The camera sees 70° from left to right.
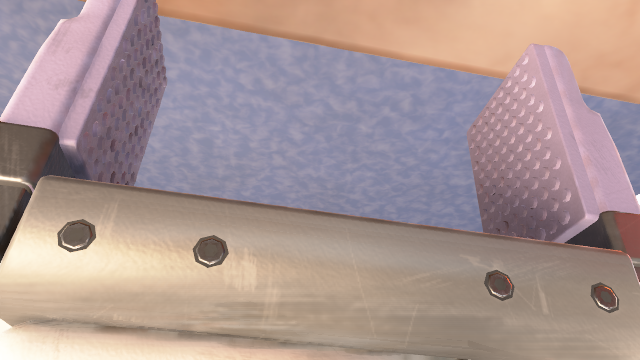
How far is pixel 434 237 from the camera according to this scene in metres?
0.07

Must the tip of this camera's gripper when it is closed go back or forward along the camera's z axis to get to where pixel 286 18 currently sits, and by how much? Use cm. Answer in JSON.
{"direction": "forward", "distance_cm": 4.1}

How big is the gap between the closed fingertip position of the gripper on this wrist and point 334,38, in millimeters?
53

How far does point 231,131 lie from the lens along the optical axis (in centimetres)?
156.6

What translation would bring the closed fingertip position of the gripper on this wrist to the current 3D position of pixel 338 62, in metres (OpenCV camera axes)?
(0.048, -0.301, 1.161)

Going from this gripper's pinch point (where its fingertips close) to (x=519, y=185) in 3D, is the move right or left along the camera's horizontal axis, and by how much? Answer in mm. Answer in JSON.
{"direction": "right", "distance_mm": 46}

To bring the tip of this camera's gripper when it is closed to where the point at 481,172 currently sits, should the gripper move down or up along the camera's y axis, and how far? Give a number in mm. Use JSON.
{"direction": "down", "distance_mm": 30}

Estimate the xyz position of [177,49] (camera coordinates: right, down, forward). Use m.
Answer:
(-0.400, -0.366, 1.275)

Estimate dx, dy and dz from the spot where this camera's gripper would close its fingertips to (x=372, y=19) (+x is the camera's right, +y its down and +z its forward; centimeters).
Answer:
(1.5, -2.7, 4.0)

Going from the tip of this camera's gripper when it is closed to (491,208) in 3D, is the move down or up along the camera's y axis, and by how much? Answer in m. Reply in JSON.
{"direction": "down", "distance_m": 0.040}

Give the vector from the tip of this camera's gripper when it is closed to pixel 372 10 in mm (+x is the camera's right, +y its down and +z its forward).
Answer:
(15, -29, 37)

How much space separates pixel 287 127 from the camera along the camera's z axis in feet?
5.04

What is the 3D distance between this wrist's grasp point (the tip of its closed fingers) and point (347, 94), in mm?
1288

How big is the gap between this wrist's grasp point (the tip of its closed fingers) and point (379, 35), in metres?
0.05

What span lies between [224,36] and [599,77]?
1.16m

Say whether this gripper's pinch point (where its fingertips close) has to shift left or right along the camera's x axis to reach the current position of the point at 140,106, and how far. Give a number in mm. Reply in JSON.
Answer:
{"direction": "left", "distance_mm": 48}

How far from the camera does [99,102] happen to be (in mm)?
84

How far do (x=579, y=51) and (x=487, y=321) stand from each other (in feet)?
0.49

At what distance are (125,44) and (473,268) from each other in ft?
0.26

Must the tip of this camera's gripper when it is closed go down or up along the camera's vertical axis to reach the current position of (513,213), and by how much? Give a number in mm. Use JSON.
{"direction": "down", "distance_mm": 41}
